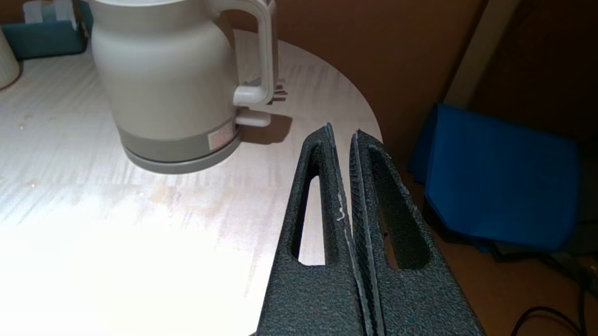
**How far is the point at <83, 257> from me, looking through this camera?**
356 millimeters, roughly.

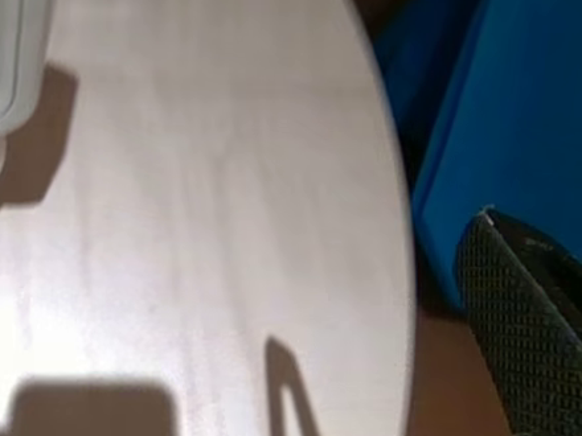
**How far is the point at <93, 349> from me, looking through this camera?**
225 millimeters, roughly.

